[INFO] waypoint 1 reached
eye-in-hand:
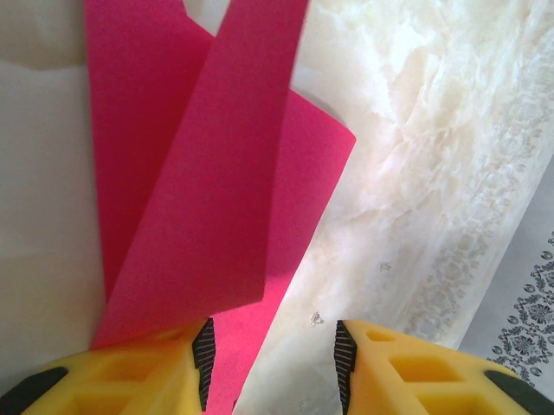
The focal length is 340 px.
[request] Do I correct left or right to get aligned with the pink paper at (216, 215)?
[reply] Left.
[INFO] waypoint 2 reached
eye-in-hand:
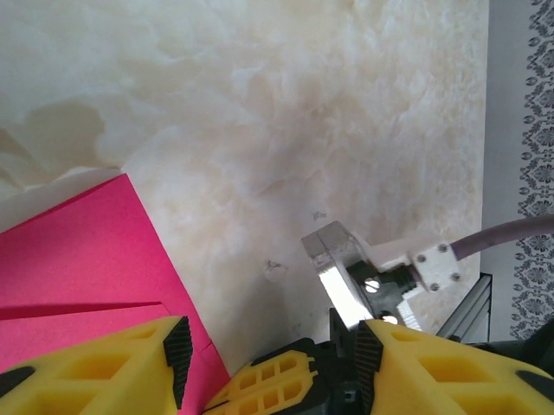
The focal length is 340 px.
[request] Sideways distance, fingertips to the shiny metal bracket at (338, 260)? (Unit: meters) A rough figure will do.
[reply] 0.03 m to the right.
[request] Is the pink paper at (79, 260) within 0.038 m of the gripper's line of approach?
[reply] No.
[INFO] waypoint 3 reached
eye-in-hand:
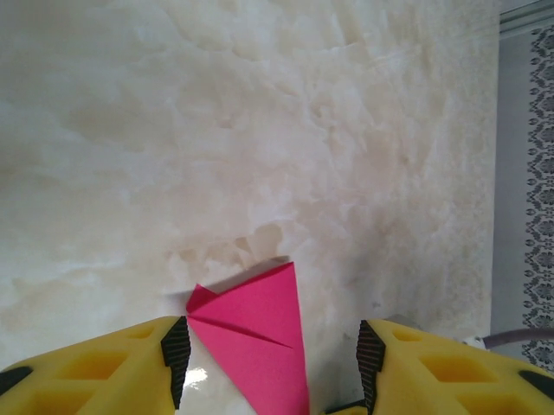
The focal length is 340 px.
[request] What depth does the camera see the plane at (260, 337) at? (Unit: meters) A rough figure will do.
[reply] 0.21 m.
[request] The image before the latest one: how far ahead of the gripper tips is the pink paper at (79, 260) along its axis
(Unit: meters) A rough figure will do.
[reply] 0.04 m.
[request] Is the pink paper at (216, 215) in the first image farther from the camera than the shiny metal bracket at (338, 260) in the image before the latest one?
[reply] No.
